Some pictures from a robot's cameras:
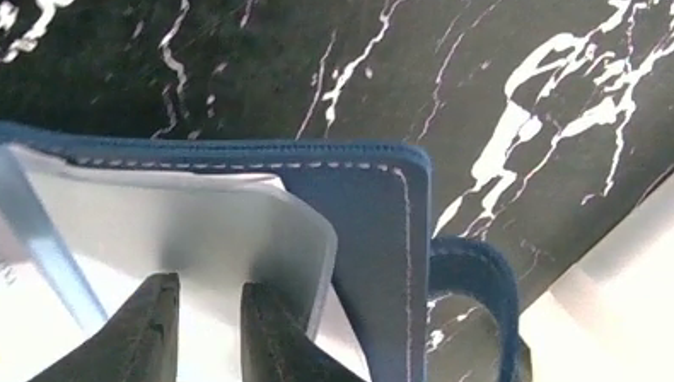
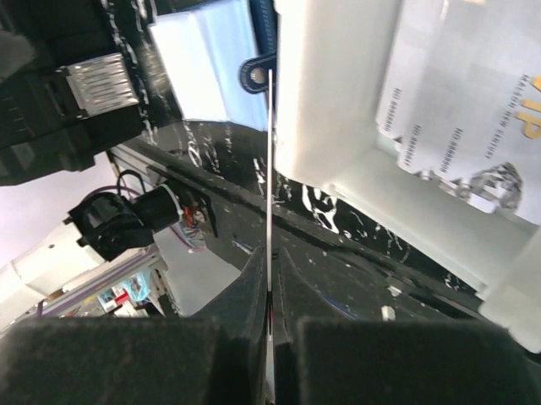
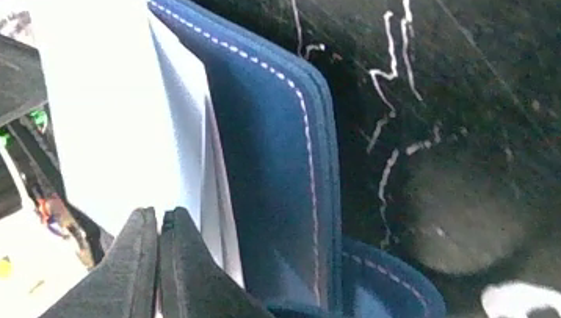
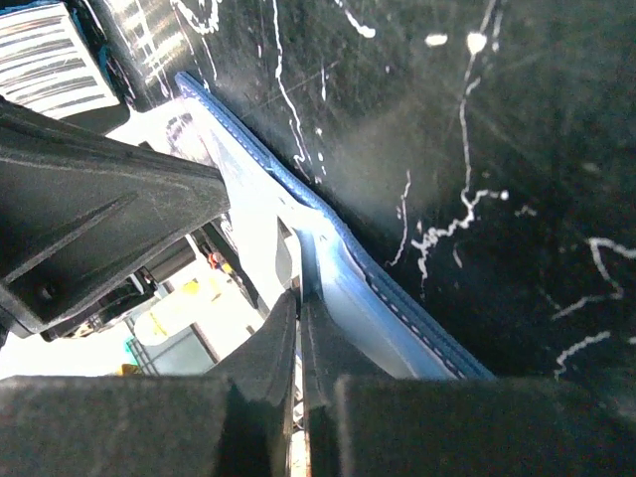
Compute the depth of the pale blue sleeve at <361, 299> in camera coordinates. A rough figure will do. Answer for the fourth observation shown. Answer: The pale blue sleeve at <361, 299> sits about 0.10m away.
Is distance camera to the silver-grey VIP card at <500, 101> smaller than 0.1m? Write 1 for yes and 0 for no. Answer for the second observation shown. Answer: 0
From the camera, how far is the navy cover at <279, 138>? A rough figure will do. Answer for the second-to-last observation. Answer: 0.13m.
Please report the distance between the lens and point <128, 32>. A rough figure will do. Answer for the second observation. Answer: 0.45m from the camera.
